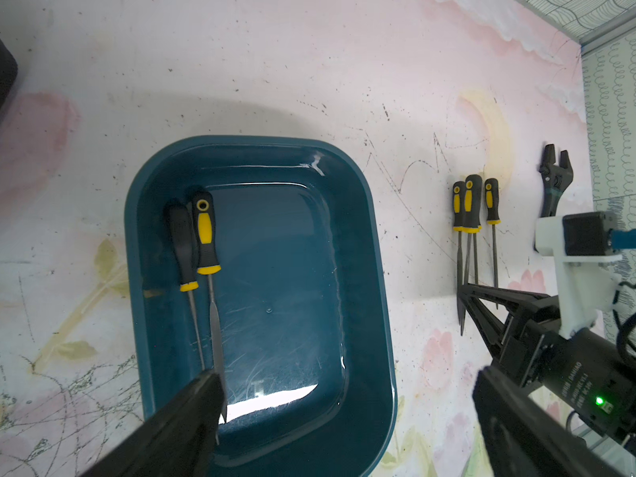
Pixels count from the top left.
in-plane offset from the gripper's centerline to the small green indicator light at (600,401) - Right 0.178 meters; down 0.098 meters.
TCP to the small green indicator light at (600,401) along tool axis - 0.056 meters.
